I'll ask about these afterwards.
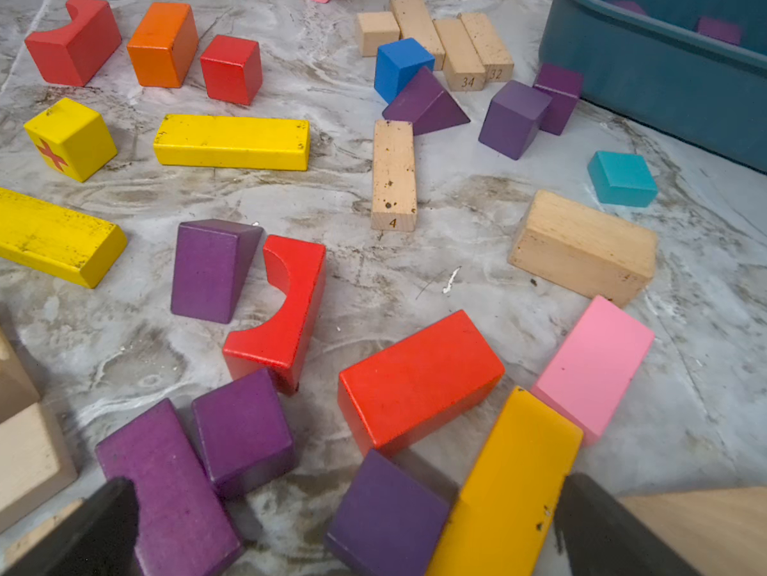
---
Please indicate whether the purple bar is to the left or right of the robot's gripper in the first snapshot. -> left
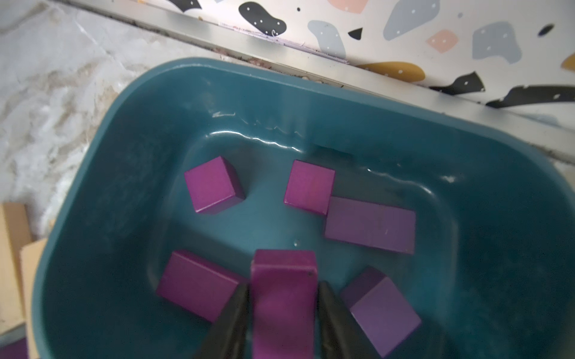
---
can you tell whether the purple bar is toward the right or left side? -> right
